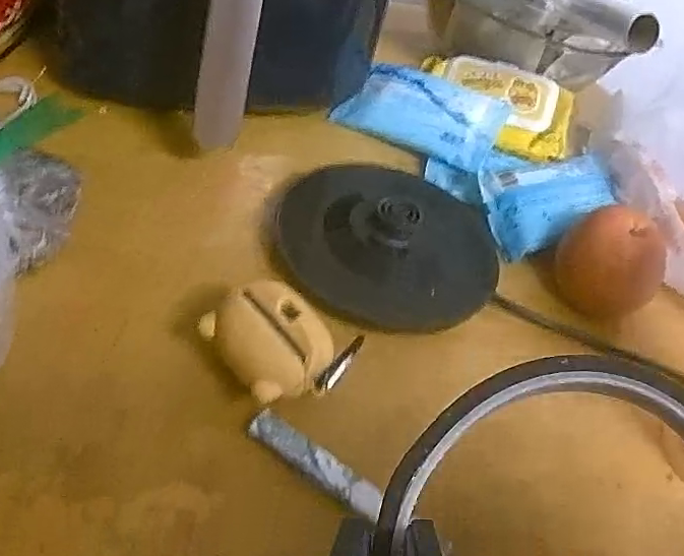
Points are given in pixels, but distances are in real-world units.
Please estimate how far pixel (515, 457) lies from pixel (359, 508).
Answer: Just about 4.2 inches.
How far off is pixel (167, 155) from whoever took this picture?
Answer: Depth: 20.8 inches.
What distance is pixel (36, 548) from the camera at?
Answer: Pixel (36, 548) sits about 12.5 inches away.
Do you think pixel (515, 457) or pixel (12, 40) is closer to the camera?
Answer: I'd say pixel (515, 457).
